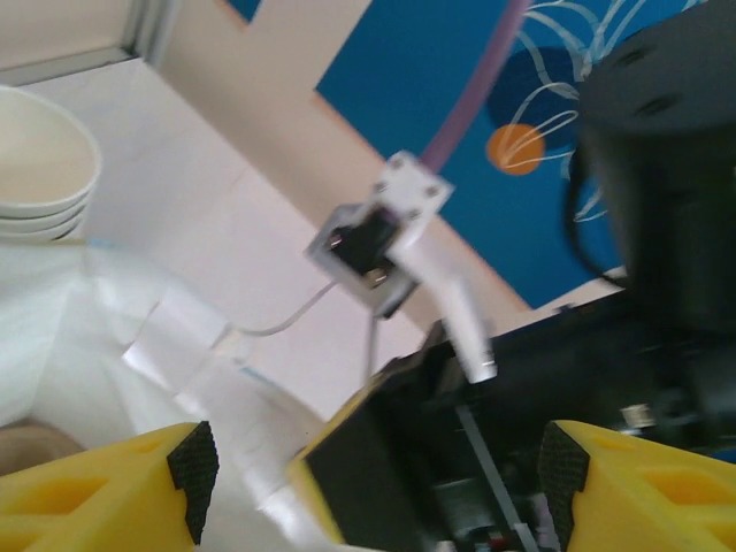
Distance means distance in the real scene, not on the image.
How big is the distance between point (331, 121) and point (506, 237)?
273 millimetres

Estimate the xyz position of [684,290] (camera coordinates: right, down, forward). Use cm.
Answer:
(7.4, 0.4, 10.4)

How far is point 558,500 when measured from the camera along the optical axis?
3.39 inches

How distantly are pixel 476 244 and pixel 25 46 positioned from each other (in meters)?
0.579

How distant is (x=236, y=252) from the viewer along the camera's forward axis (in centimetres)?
54.4

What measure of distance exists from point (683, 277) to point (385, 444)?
0.101 meters

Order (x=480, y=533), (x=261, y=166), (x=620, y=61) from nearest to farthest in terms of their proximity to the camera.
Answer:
(x=620, y=61)
(x=480, y=533)
(x=261, y=166)

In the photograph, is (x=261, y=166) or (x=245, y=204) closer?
(x=245, y=204)

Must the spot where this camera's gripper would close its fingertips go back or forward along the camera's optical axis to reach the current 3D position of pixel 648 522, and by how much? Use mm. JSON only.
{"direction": "back", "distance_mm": 35}

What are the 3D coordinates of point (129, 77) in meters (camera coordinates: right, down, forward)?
(-0.310, -0.256, 0.581)

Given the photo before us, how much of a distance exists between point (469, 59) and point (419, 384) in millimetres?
441

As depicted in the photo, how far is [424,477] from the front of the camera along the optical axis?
0.155 meters

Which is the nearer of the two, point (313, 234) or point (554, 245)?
point (554, 245)

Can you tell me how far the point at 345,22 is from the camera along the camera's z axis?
0.518 m

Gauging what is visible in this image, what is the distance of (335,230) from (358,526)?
10.7 centimetres

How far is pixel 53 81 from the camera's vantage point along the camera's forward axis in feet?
1.692

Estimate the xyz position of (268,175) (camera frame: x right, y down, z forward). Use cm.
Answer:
(-15.1, -15.1, 68.1)

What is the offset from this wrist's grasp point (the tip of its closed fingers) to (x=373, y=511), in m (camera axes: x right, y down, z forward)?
(0.000, 0.048, 0.065)

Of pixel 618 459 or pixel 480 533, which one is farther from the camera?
pixel 480 533

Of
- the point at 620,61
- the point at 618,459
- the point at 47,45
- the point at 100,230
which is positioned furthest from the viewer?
the point at 47,45

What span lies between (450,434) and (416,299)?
0.548 m

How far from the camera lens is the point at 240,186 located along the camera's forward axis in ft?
1.961

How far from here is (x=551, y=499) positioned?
0.293ft

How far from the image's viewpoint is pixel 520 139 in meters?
0.510

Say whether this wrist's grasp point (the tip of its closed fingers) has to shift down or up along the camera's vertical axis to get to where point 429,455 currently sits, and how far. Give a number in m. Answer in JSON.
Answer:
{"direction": "down", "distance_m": 0.027}

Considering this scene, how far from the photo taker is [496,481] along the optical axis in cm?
13.9

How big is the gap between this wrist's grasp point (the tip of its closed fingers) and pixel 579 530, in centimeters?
4.0
